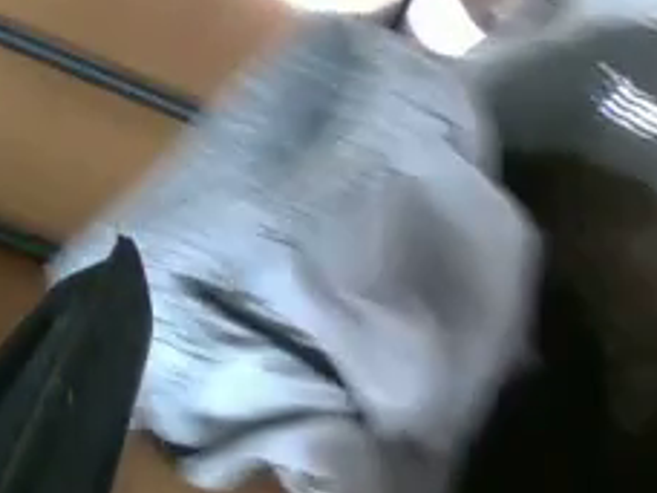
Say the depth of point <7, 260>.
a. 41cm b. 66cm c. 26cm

b

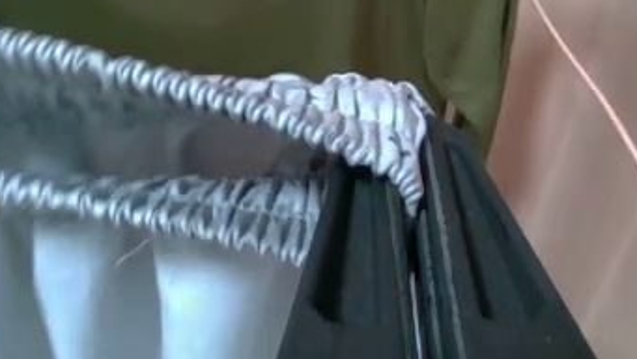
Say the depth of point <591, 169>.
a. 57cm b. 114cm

a

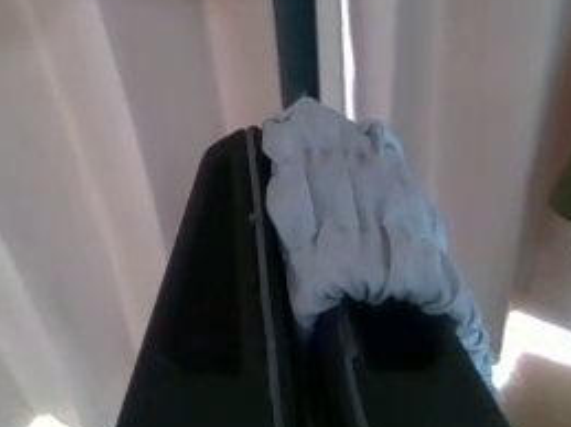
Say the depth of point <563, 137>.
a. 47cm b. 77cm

b

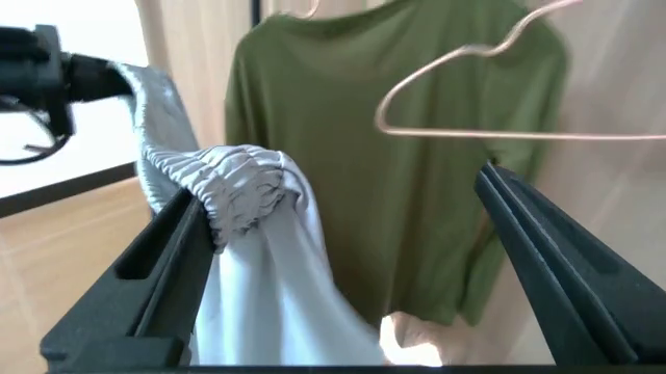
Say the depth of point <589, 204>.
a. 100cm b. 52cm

b

